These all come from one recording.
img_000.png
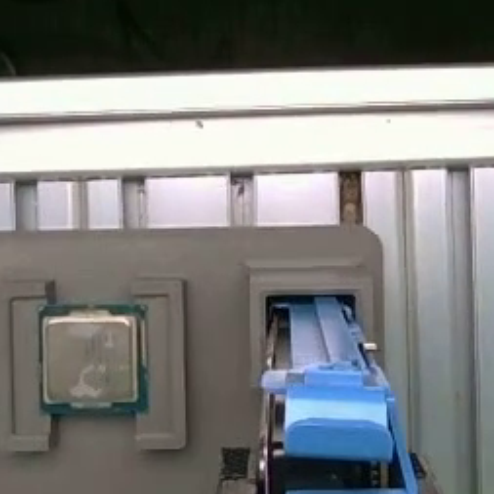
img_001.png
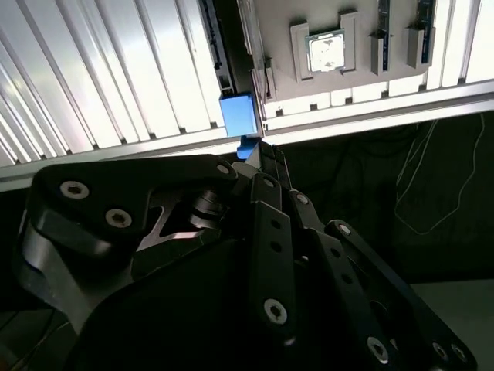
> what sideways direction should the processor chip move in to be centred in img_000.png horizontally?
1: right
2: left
1
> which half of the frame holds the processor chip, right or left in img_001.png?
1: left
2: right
2
